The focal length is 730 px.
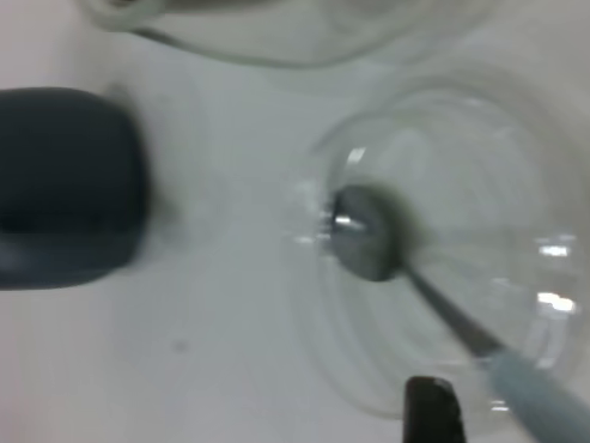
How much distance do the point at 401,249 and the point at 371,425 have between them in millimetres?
57

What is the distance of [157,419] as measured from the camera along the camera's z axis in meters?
0.348

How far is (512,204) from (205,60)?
0.510 ft

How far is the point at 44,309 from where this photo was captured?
480 millimetres

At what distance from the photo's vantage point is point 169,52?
1.021 ft

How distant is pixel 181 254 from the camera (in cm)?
31.5

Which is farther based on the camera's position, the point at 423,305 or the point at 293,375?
the point at 293,375

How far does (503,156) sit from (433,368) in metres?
0.061

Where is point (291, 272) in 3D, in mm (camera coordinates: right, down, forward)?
(-1, 17, 248)

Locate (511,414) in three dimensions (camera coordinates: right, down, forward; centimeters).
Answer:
(5.2, 4.7, 17.5)

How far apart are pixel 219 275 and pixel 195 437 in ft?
0.257

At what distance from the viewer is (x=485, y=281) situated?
0.590 feet

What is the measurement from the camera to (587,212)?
0.511 feet

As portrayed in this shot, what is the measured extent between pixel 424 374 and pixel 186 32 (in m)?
0.174

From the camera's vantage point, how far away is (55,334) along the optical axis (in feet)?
1.533

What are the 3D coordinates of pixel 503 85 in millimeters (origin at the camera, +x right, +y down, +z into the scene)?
(49, -32, 171)

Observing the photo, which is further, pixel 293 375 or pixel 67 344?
pixel 67 344

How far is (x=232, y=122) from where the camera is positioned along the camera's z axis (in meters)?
0.273

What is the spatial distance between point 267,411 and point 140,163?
0.130 m

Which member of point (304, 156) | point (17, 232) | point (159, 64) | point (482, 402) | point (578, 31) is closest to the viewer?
point (578, 31)

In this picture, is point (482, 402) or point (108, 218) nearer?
point (482, 402)

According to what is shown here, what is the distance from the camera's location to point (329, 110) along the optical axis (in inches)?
8.87

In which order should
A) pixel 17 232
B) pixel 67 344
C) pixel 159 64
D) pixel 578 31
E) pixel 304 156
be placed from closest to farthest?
pixel 578 31
pixel 304 156
pixel 17 232
pixel 159 64
pixel 67 344
